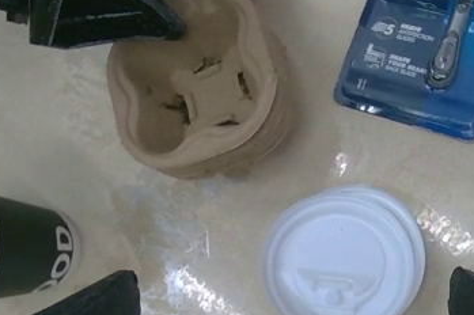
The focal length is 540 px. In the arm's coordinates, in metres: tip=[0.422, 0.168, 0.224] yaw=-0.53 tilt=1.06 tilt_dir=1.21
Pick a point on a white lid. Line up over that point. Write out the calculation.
White lid: at (342, 264)
Going straight down, the gripper lands at: (380, 292)
Gap right in the image ≈ -0.023 m
Gap up in the image ≈ 0.018 m
Image right, in the arm's axes = (cos(yaw), sin(yaw)) = (cos(-0.53), sin(-0.53)) = (0.863, -0.506)
Image up, in the arm's axes = (-sin(yaw), cos(yaw)) = (0.506, 0.863)
Move = gap right · image right + gap up · image up = -0.023 · (0.863, -0.506) + 0.018 · (0.506, 0.863) = (-0.011, 0.027) m
Goal = tip + move = (0.422, 0.168) + (-0.011, 0.027) = (0.411, 0.195) m
Length of the move = √((-0.011)² + 0.027²) = 0.029 m
Already lined up (within 0.02 m)? 0.029 ≥ 0.02, so no
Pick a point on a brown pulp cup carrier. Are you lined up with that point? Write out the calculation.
Brown pulp cup carrier: at (203, 107)
Going straight down, the gripper lands at: (380, 292)
Gap right in the image ≈ -0.113 m
Gap up in the image ≈ 0.122 m
Image right, in the arm's axes = (cos(yaw), sin(yaw)) = (cos(-0.53), sin(-0.53)) = (0.863, -0.506)
Image up, in the arm's axes = (-sin(yaw), cos(yaw)) = (0.506, 0.863)
Move = gap right · image right + gap up · image up = -0.113 · (0.863, -0.506) + 0.122 · (0.506, 0.863) = (-0.036, 0.162) m
Goal = tip + move = (0.422, 0.168) + (-0.036, 0.162) = (0.386, 0.330) m
Length of the move = √((-0.036)² + 0.162²) = 0.166 m
Lined up (within 0.02 m)? 0.166 ≥ 0.02, so no
